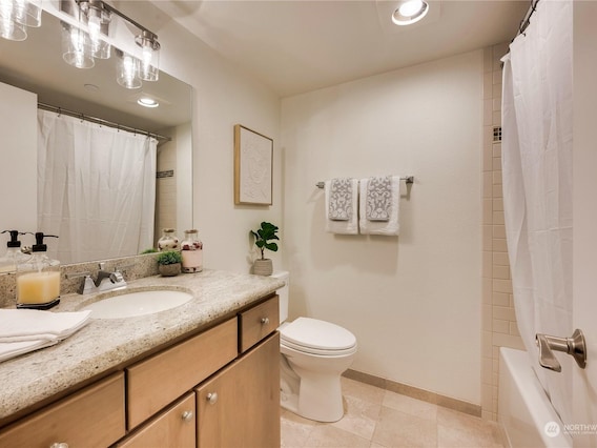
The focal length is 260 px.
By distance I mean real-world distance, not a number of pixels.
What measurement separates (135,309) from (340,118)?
1.83 meters

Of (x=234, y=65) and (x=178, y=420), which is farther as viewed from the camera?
(x=234, y=65)

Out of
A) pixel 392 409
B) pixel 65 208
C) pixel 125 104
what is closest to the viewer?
pixel 65 208

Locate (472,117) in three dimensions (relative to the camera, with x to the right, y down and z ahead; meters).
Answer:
(1.06, -0.65, 1.67)

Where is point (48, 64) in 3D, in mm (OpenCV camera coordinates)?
(-900, -572, 902)

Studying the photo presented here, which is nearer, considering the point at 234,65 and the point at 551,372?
the point at 551,372

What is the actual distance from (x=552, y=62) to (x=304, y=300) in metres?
1.90

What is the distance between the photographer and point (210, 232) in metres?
1.57

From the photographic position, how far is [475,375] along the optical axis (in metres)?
1.66

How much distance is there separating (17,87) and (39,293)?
68cm

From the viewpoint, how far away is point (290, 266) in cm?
224

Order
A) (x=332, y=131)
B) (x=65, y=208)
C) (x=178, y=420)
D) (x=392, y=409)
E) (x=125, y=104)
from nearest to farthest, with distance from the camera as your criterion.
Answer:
(x=178, y=420), (x=65, y=208), (x=125, y=104), (x=392, y=409), (x=332, y=131)

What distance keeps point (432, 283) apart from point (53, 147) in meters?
2.06

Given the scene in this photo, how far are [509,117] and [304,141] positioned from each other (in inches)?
51.2

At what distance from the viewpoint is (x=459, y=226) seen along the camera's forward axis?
5.60ft

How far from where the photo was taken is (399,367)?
6.07 ft

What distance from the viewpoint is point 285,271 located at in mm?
2135

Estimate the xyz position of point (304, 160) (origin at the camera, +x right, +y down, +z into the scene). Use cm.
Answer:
(4, -52, 218)

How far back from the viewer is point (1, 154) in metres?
0.78

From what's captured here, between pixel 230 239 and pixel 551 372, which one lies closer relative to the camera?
pixel 551 372

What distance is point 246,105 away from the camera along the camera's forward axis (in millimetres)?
1864

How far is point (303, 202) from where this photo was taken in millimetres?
2198

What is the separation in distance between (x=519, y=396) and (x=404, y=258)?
0.86 metres
